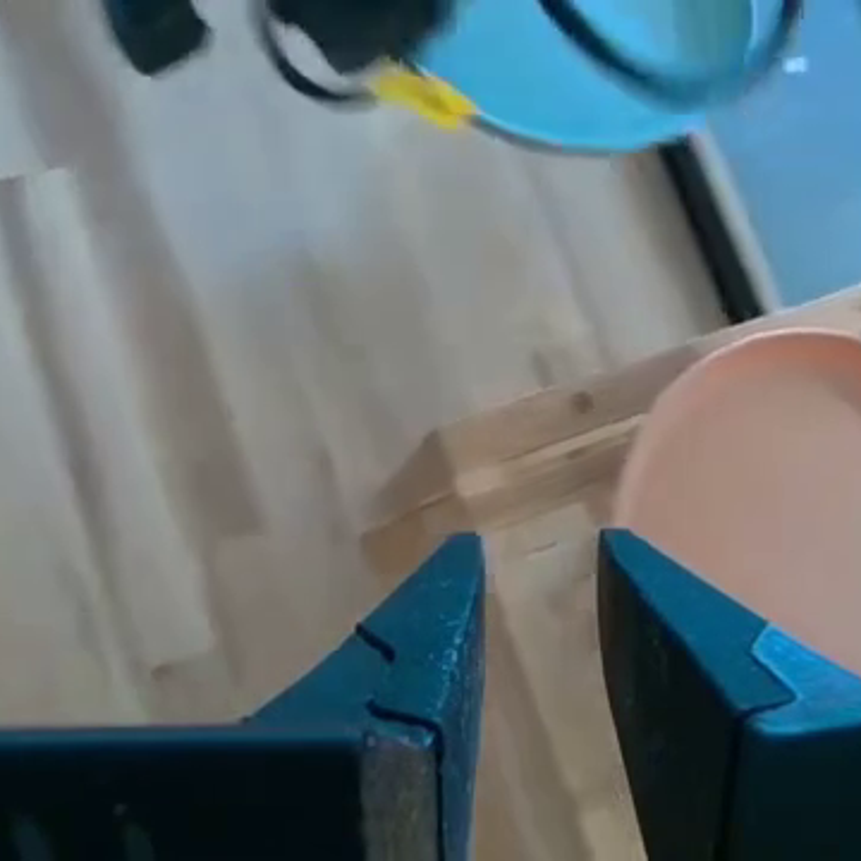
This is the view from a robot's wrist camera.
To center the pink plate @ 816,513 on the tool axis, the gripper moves 12.8 centimetres to the right and 8.5 centimetres down.
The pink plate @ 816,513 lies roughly 24.1 centimetres from the fingertips.
